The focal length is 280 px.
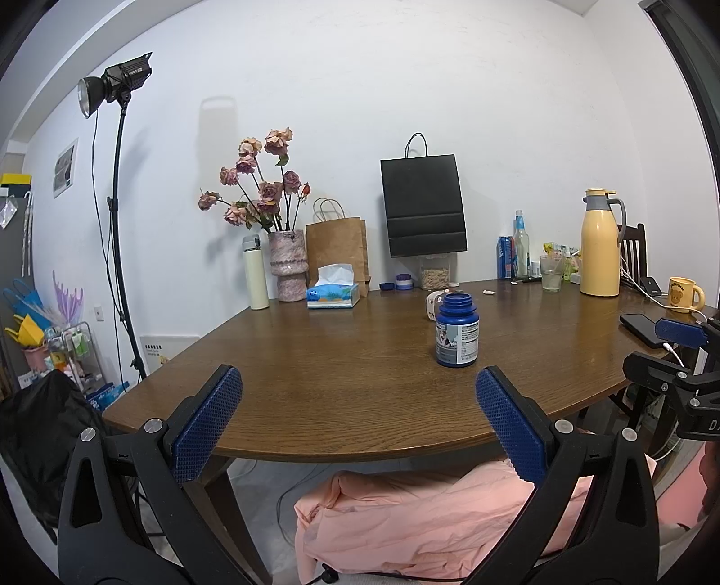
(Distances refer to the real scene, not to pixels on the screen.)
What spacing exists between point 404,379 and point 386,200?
0.638 m

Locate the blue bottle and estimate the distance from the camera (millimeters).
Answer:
(457,329), 359 millimeters

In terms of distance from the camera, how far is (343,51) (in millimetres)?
848

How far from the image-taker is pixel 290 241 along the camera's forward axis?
2.881 feet

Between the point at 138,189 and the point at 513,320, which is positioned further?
the point at 138,189

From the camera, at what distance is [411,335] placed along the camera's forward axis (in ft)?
1.702

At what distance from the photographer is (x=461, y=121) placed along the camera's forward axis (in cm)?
89.3

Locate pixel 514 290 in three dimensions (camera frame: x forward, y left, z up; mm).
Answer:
(777, -491, -14)

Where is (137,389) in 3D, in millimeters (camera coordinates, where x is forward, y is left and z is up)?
(327, 364, -169)

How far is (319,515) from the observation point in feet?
0.731

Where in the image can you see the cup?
[433, 305]

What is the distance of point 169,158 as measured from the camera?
93.3 centimetres

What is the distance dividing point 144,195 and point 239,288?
69.0 centimetres

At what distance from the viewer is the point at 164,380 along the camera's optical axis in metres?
0.367

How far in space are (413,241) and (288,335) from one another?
0.496 m

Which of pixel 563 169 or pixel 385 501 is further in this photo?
pixel 563 169

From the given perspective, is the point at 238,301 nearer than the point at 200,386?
No

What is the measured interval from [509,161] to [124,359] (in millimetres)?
2146

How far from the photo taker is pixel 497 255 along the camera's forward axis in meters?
0.981
